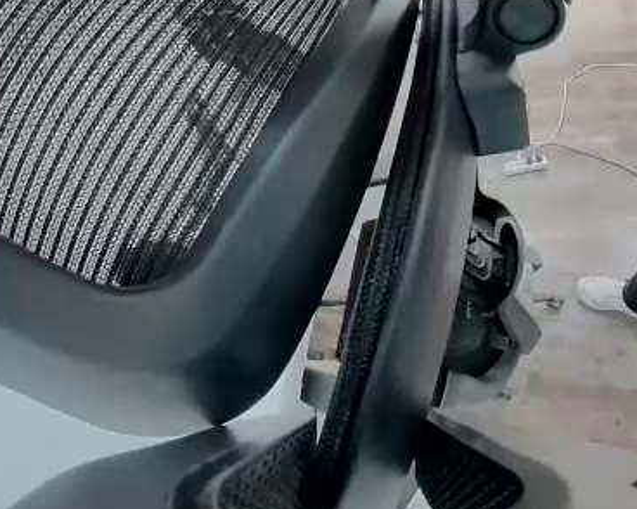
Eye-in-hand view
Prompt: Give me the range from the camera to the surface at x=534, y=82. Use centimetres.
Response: Approx. 98.2 centimetres.

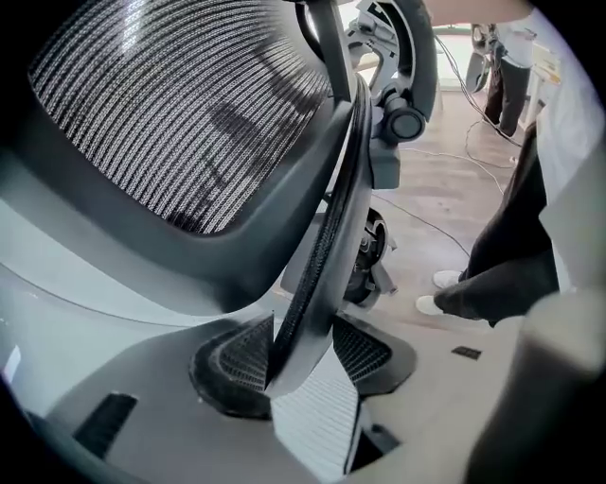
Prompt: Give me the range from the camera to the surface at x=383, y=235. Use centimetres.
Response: Approx. 32.6 centimetres.

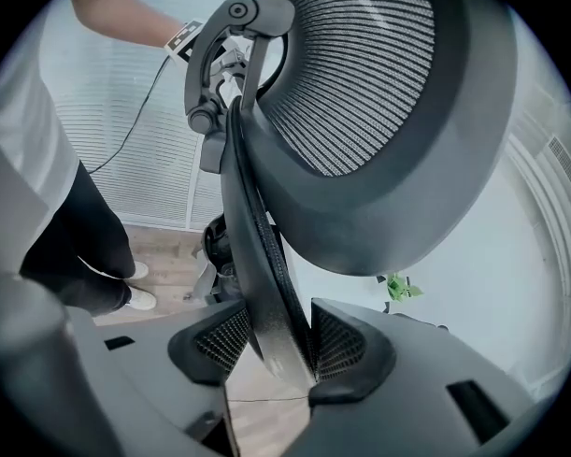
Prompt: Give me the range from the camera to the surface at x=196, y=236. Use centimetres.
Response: Approx. 101.4 centimetres.

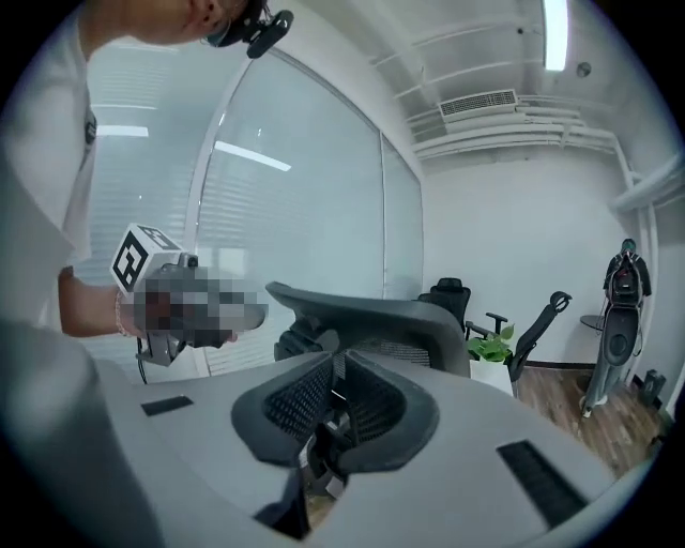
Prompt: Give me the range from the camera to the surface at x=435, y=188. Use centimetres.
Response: Approx. 200.0 centimetres.

